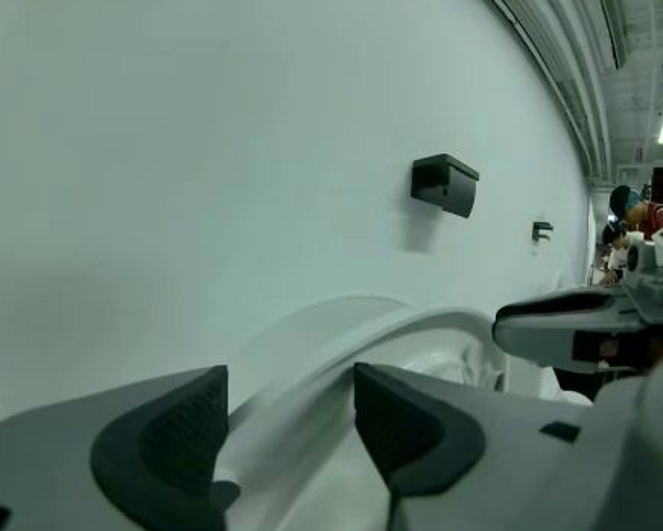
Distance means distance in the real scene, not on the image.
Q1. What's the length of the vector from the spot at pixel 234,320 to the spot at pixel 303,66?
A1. 0.546 m

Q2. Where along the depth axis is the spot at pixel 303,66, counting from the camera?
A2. 0.387 m

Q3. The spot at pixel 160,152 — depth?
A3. 0.294 m

